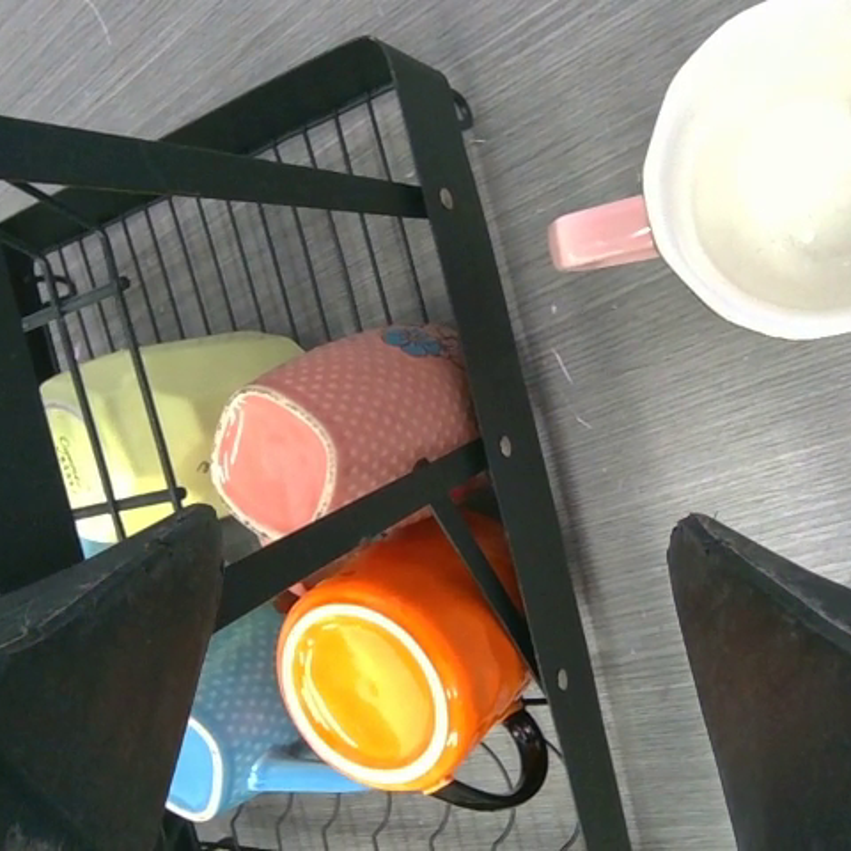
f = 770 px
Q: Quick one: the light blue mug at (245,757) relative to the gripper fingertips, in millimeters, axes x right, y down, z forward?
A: (-79, 106, 143)
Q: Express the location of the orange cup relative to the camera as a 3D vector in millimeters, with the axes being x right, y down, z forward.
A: (-21, 77, 265)
